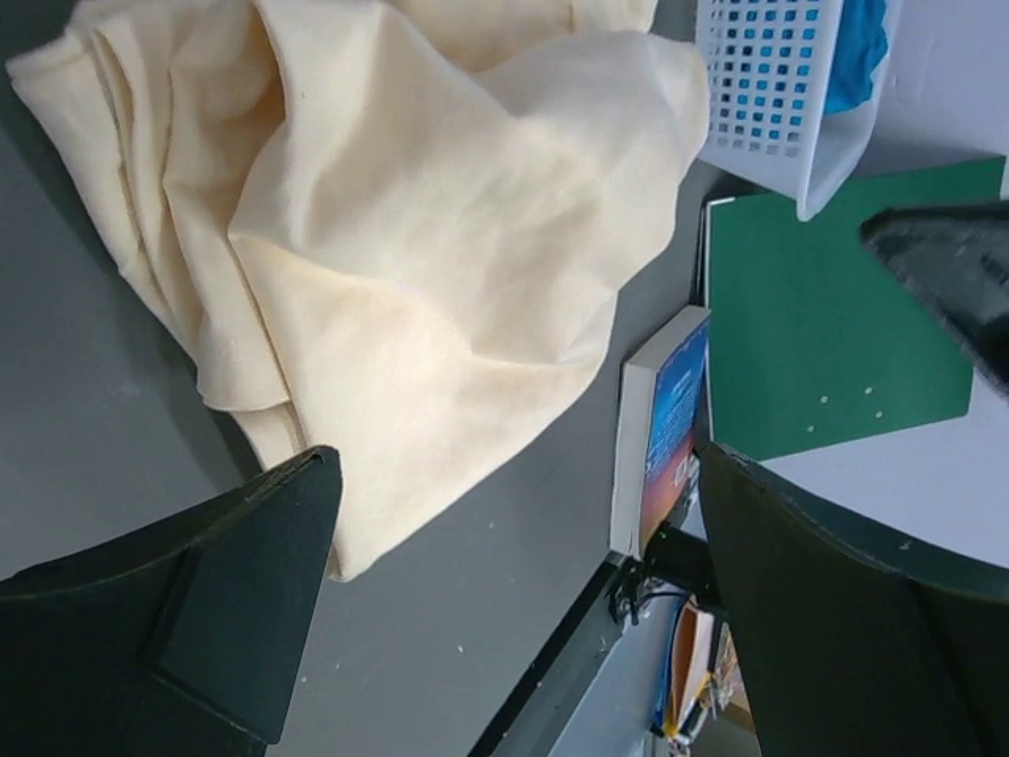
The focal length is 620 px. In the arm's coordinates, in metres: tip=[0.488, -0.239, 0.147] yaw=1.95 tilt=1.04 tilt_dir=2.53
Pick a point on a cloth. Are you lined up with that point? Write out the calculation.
Cloth: at (243, 174)
Spot straight below the gripper: (280, 378)
Error right in the image ≈ 0.000 m
Error up in the image ≈ 0.064 m
Image right, in the arm's axes = (cos(yaw), sin(yaw)) = (cos(1.95), sin(1.95)) = (-0.370, 0.929)
Image up, in the arm's axes = (-sin(yaw), cos(yaw)) = (-0.929, -0.370)
Move = error right × image right + error up × image up = 0.000 × (-0.370, 0.929) + 0.064 × (-0.929, -0.370) = (-0.059, -0.024) m
Goal = tip + move = (0.488, -0.239) + (-0.059, -0.024) = (0.429, -0.263) m
Distance to move = √((-0.059)² + (-0.024)²) = 0.064 m
Lined up (within 0.02 m)? 0.064 ≥ 0.02, so no
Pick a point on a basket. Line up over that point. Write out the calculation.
Basket: at (765, 48)
Spot straight below the gripper: (280, 378)
Error right in the image ≈ 0.373 m
Error up in the image ≈ 0.126 m
Image right, in the arm's axes = (cos(yaw), sin(yaw)) = (cos(1.95), sin(1.95)) = (-0.370, 0.929)
Image up, in the arm's axes = (-sin(yaw), cos(yaw)) = (-0.929, -0.370)
Move = error right × image right + error up × image up = 0.373 × (-0.370, 0.929) + 0.126 × (-0.929, -0.370) = (-0.255, 0.300) m
Goal = tip + move = (0.488, -0.239) + (-0.255, 0.300) = (0.233, 0.061) m
Distance to move = √((-0.255)² + 0.300²) = 0.394 m
Already lined up (within 0.02 m)? 0.394 ≥ 0.02, so no
